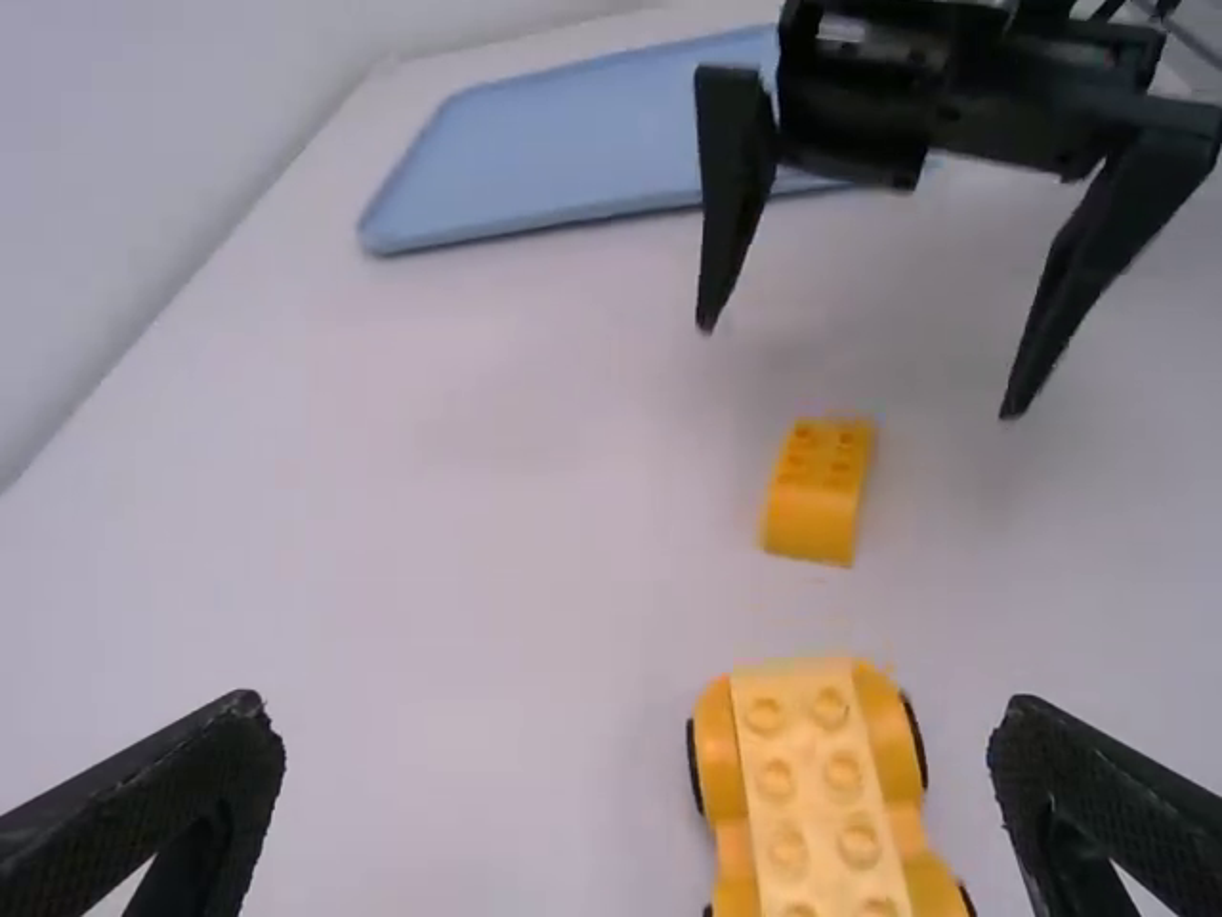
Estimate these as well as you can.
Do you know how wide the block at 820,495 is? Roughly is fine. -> 3 cm
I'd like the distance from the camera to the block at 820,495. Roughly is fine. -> 26 cm
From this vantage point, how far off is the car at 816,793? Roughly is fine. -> 18 cm
